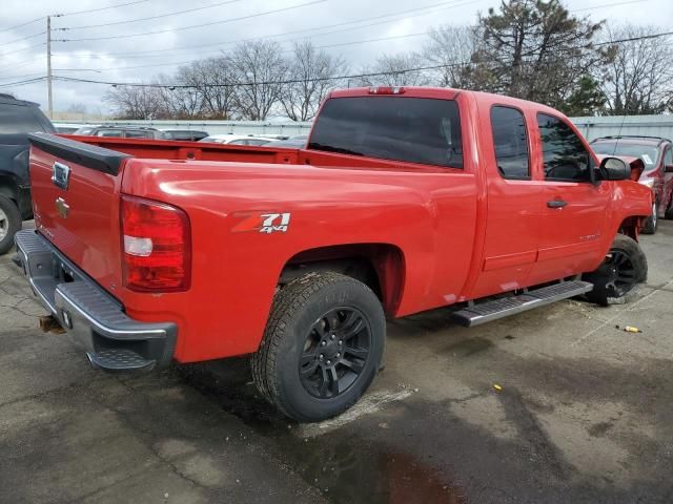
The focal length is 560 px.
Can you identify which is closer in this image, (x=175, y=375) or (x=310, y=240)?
(x=310, y=240)

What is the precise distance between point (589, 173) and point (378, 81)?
38.4m

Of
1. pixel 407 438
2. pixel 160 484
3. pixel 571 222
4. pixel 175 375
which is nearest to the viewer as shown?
pixel 160 484

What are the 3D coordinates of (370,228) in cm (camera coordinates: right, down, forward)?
(19, -13, 303)

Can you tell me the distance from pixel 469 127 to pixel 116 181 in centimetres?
228

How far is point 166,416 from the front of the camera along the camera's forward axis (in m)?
3.24

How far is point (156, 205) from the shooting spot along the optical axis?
2.31 metres

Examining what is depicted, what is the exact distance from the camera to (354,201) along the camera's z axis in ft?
9.68

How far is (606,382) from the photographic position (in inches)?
156

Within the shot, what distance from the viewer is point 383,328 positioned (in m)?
3.32

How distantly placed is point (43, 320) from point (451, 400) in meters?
2.52

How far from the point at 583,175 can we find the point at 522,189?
3.44 ft

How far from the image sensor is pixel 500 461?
2908 millimetres

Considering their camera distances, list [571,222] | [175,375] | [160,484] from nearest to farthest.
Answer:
[160,484] → [175,375] → [571,222]

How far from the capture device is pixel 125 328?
7.80 feet

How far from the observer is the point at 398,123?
4.09m

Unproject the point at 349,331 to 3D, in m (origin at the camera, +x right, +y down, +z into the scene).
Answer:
(0.08, 0.46, 3.22)

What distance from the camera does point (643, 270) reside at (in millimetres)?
5766

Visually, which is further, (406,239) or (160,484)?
(406,239)

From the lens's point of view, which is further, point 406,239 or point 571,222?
point 571,222

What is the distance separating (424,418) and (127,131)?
14.2m

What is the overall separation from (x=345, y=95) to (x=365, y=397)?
246 cm

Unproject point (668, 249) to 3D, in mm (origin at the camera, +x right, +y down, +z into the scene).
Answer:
(5463, -43, 9148)
